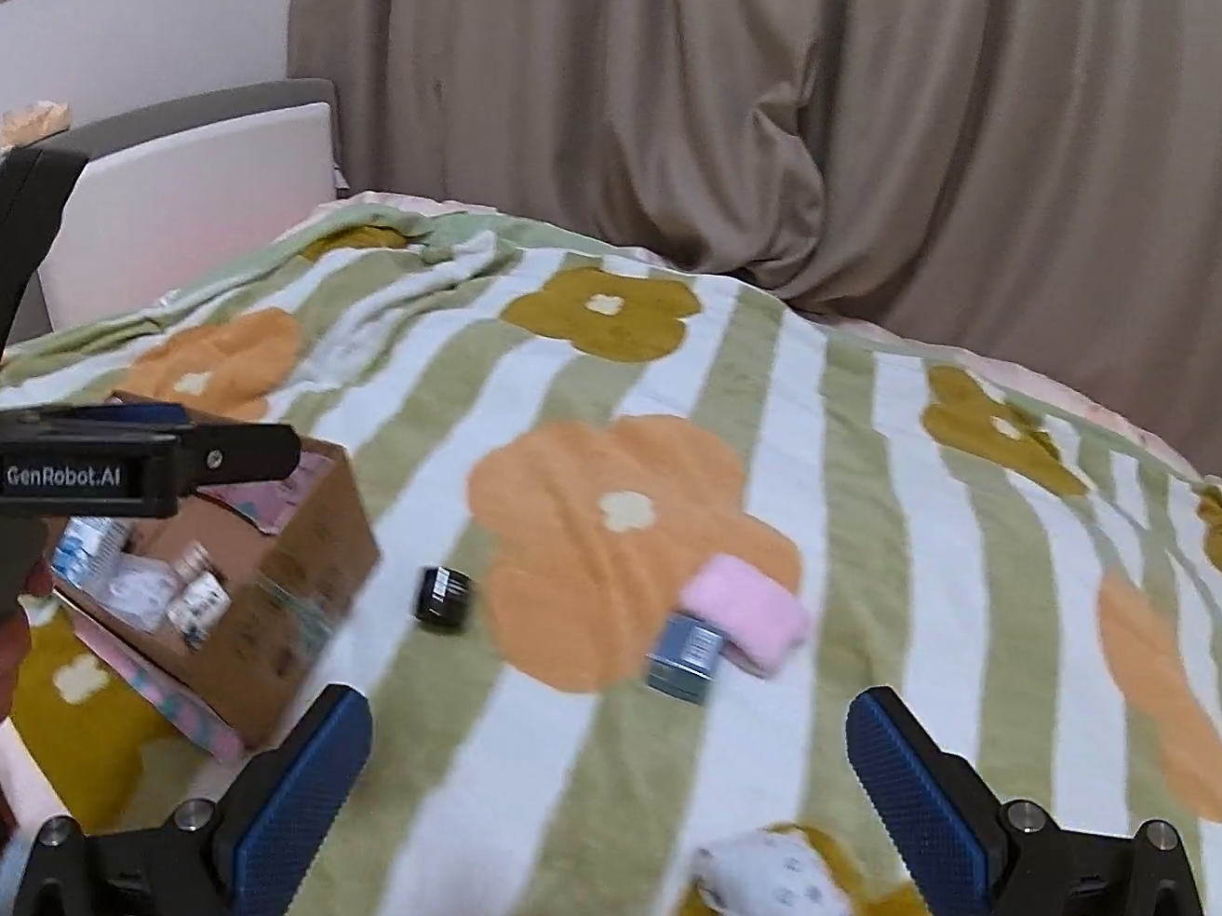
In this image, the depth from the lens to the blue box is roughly 32.9 centimeters.
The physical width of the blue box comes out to 3.9 centimeters.
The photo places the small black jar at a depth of 35.4 centimeters.
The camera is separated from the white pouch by 22.5 centimeters.
